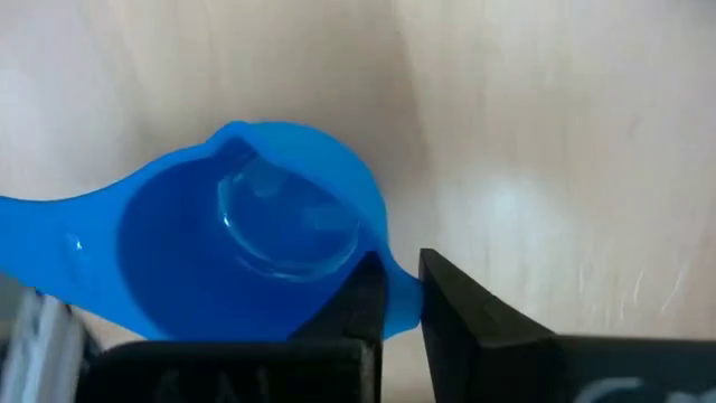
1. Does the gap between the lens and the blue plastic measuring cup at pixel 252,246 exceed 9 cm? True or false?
True.
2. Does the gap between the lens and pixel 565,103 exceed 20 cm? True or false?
False.
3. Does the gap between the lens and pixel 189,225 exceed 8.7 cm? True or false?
True.
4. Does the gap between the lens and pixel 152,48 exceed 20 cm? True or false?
False.
